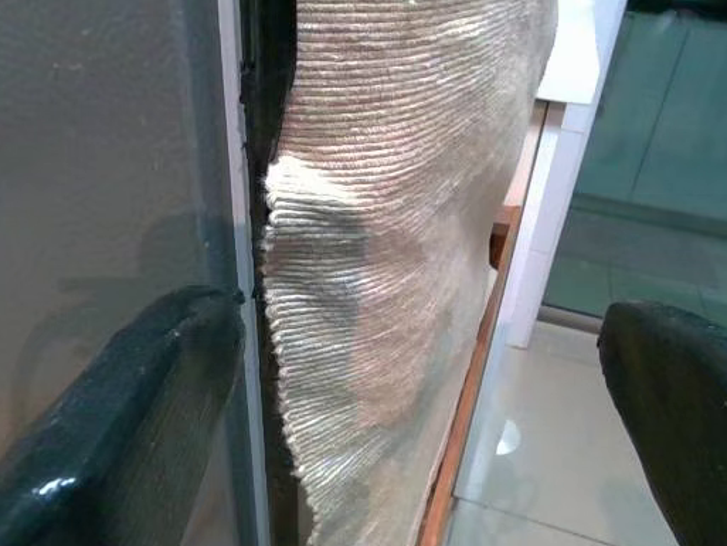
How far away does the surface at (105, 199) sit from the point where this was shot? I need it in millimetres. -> roughly 125 mm
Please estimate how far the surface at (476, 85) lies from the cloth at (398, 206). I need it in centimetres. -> roughly 3.1 cm
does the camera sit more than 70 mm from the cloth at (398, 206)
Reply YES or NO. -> YES
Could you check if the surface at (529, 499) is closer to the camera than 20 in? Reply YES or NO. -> NO
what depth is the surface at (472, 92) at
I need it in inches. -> roughly 4.8 in
